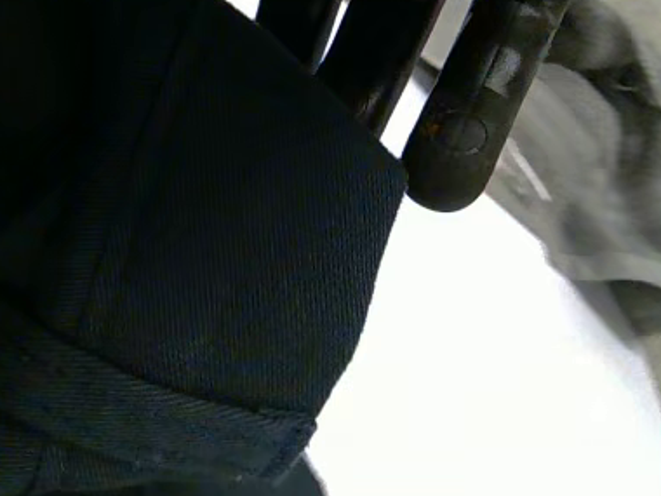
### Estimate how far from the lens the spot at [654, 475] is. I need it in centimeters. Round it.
48cm.

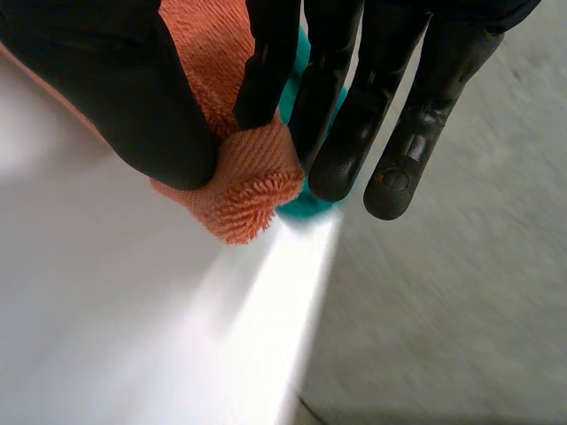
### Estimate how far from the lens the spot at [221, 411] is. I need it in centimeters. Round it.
17cm.

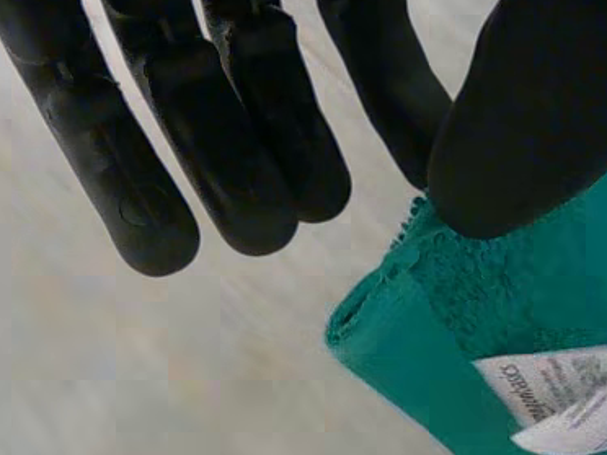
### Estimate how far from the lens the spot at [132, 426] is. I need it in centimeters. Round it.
54cm.

